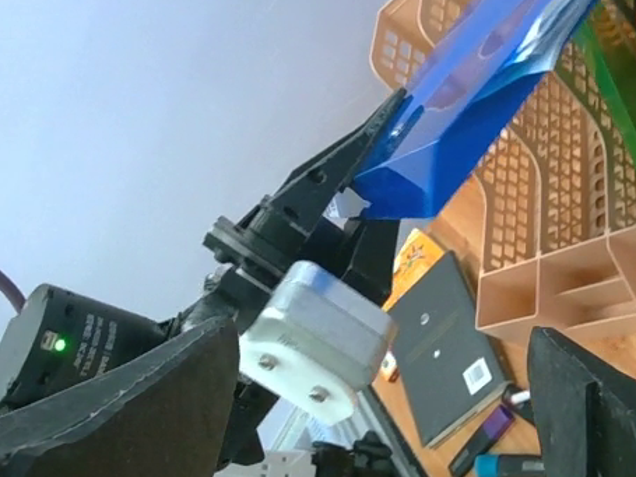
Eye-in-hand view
**Is it more than 500 millimeters from the camera to the spot at column 329, row 72? (Y/N)**
Y

**Is it more than 50 millimeters from the camera to the spot at column 573, row 427? (Y/N)**
Y

**Is it more than 500 millimeters from the camera to the spot at column 84, row 46? (Y/N)**
Y

**Is it more than 1000 millimeters from the camera to the spot at column 548, row 186? (Y/N)**
N

**Is it more than 400 millimeters from the camera to the spot at column 125, row 123? (Y/N)**
Y

**Is it more than 1000 millimeters from the camera to the spot at column 18, row 153? (Y/N)**
N

**What is the direct line distance between the spot at column 593, row 190 and the spot at column 125, row 123?**
About 585 millimeters

